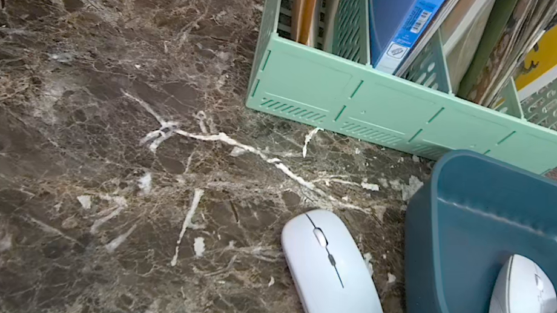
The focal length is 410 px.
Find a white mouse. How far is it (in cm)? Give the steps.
Position in the image: (326, 263)
Opposite edges: (302, 303), (371, 279)
Apparent span = sqrt((371 - 302)**2 + (303 - 279)**2) = 73 px
Physical span ~ 5.4 cm
Depth = focal length * physical span / apparent span = 410 * 5.4 / 73 = 30.3 cm
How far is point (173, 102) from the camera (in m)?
0.348
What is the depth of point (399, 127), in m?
0.386
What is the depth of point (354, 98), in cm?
35.7
